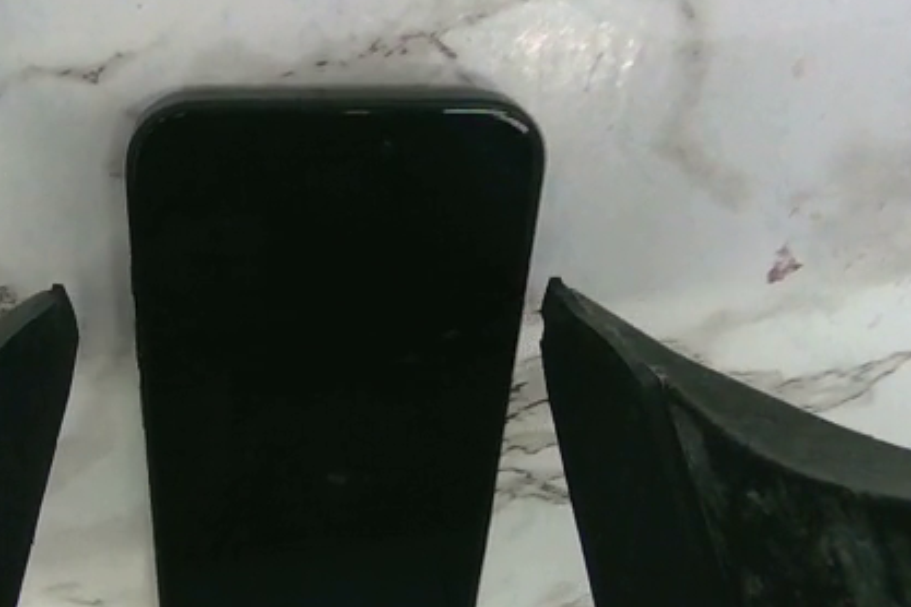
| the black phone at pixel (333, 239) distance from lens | 15.2 centimetres. |
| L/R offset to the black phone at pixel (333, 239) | 0.5 centimetres to the right. |
